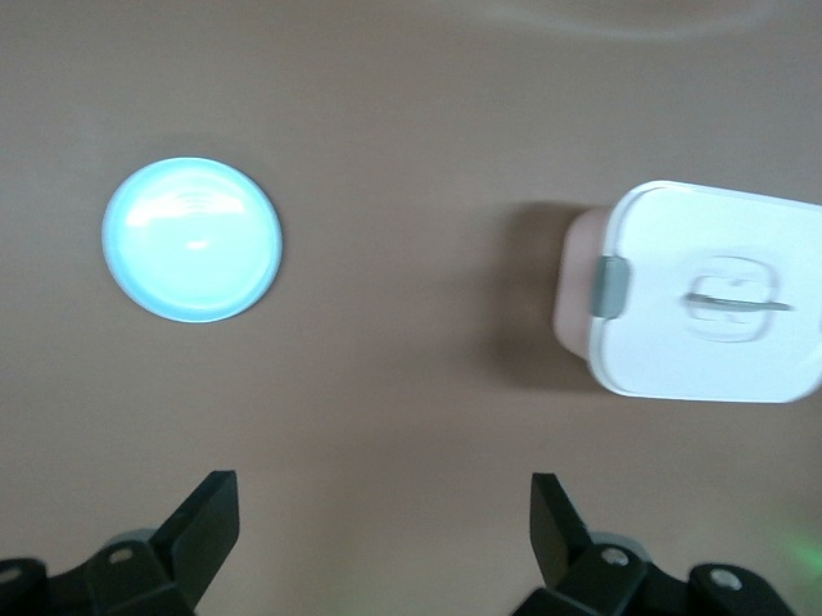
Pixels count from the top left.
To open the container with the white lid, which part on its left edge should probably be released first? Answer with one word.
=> Clip
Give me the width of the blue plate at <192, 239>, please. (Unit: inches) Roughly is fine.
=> 8
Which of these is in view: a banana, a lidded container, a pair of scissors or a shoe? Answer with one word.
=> Container
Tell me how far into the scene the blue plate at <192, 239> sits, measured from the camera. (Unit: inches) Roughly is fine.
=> 23
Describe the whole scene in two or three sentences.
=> A round, light blue dish sits on the left of a plain greyish-brown surface, and a container with a white lid and a grey clip lies on the right, partly cut off by the edge of the photo. Two black gripper fingers reach in from the bottom.
